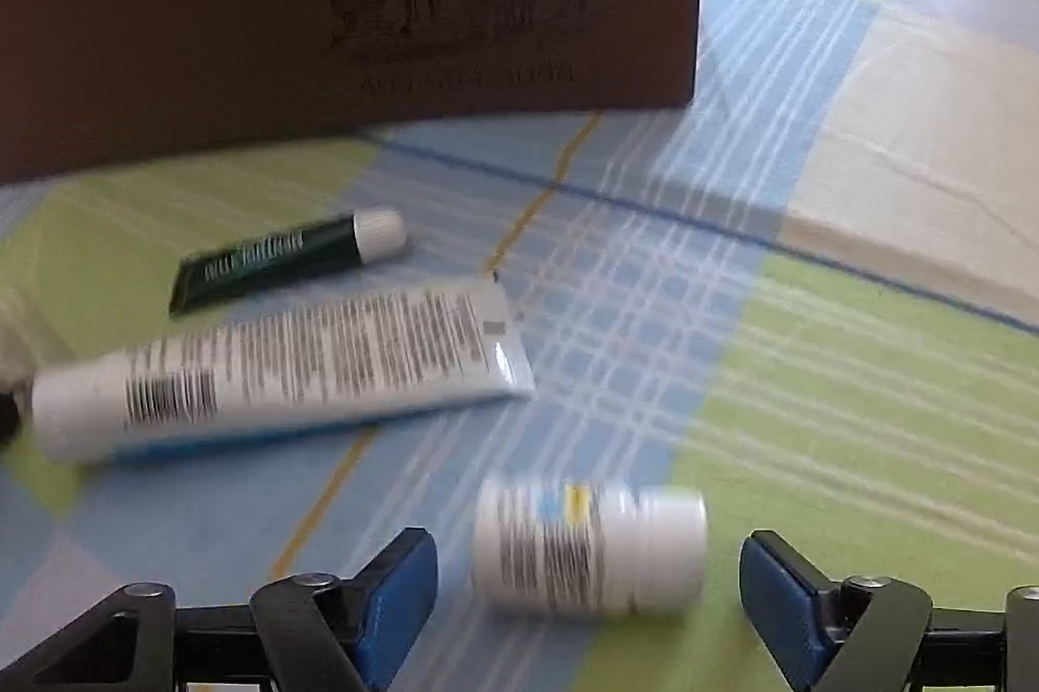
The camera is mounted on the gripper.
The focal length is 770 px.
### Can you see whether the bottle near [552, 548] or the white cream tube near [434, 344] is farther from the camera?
white cream tube

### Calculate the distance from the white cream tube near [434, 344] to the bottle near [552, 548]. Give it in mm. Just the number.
93

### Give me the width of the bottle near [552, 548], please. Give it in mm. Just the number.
24

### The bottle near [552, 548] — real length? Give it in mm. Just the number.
41

